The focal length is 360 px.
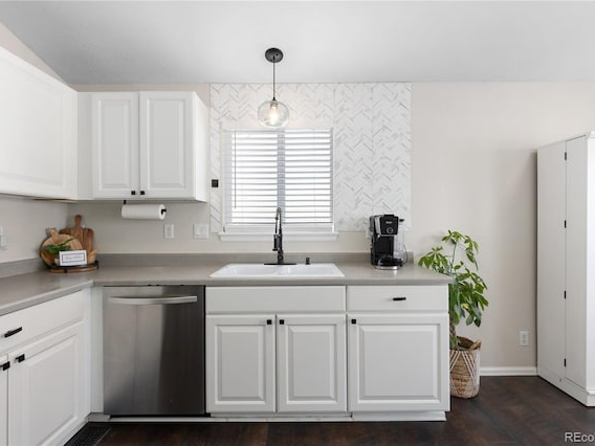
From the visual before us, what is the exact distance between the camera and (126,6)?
7.19 ft

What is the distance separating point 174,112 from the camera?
2.46m

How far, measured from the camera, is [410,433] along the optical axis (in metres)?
2.05

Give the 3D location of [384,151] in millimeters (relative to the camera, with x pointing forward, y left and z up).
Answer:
(2834, -691, 565)

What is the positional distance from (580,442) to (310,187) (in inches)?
88.9

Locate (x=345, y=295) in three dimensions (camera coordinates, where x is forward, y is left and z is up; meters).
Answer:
(2.12, -0.28, -0.43)

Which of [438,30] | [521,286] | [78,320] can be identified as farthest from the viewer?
[521,286]

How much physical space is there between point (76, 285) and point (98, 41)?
1639 mm

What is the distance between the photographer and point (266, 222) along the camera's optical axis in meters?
2.85

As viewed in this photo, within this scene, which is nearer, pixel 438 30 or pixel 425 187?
pixel 438 30

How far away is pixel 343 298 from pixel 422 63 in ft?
6.01

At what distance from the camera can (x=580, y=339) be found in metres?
2.37

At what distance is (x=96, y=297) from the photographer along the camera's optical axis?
6.99ft

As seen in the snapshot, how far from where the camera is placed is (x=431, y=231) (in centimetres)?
284

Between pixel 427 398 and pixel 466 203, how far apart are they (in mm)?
1500

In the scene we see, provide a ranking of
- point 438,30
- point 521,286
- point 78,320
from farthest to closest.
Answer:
point 521,286, point 438,30, point 78,320

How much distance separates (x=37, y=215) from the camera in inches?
99.2

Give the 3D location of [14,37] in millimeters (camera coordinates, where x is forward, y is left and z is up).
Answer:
(2338, 1844, 1210)

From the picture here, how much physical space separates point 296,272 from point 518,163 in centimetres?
194

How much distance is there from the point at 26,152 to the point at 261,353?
1.75 m

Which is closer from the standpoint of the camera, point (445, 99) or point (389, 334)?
point (389, 334)

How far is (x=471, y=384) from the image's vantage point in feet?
8.03
